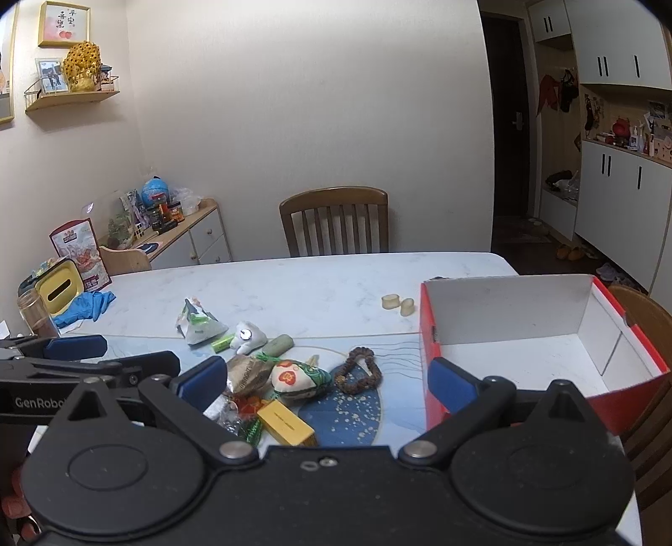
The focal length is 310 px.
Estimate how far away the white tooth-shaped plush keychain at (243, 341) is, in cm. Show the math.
Real size ≈ 5.3 cm
Opposite edges: (235, 350), (258, 327)
Apparent size = √((258 - 235)² + (350 - 327)²) = 33 px
Depth = focal length × real size / apparent size = 310 × 5.3 / 33 = 49.8 cm
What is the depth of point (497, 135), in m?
2.428
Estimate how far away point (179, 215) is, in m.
1.202
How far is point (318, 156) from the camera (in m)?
1.256
